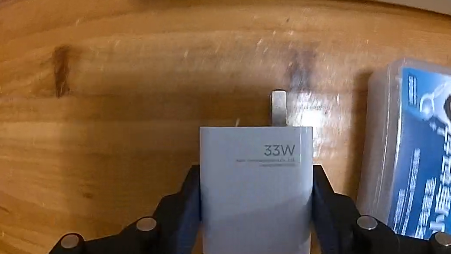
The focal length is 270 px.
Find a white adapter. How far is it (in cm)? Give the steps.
Pixel: (254, 171)
Edges: (200, 176), (312, 174)
Size in pixels = √((312 - 200)² + (176 - 174)²) = 112 px
True size ≈ 4.2 cm
Distance = focal length · true size / size in pixels = 270 · 4.2 / 112 = 10.1 cm
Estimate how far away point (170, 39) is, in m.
0.13
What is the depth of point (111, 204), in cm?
11.9
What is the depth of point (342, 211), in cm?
8.0
